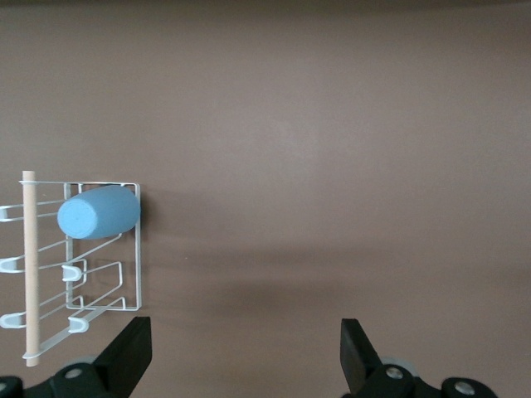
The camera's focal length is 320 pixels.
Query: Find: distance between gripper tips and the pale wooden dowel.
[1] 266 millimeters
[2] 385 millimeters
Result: 2
